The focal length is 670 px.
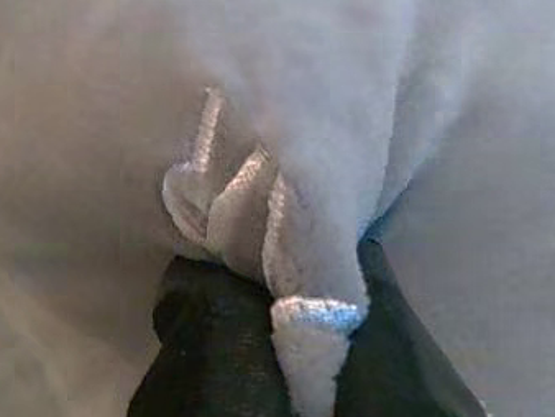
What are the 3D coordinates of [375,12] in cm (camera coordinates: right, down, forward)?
(1.5, -3.1, 10.7)

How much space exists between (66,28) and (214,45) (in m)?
0.04

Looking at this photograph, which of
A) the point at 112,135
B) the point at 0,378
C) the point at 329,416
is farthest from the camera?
the point at 0,378

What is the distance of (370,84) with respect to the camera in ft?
0.31

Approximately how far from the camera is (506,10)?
0.424 ft

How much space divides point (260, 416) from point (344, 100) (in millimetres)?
44

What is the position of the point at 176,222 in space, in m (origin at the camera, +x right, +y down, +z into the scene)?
(-0.013, 0.002, 0.085)

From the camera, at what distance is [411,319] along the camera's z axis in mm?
73

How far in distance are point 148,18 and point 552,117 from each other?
6.9cm

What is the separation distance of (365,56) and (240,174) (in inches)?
1.34

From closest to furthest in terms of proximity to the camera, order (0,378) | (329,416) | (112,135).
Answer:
(329,416) < (112,135) < (0,378)

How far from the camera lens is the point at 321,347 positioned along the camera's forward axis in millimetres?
65

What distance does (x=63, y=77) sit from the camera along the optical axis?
0.367ft

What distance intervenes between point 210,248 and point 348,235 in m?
0.02

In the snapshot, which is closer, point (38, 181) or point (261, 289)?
point (261, 289)

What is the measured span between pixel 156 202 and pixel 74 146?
23mm

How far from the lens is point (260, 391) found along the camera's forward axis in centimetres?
6.3

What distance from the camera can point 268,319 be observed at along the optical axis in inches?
2.76

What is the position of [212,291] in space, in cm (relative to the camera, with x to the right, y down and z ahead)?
(-0.7, 0.9, 7.3)

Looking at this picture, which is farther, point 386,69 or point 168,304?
point 386,69

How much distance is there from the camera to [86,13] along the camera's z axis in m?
0.12

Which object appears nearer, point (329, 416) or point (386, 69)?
point (329, 416)

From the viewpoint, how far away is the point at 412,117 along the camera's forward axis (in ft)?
0.34
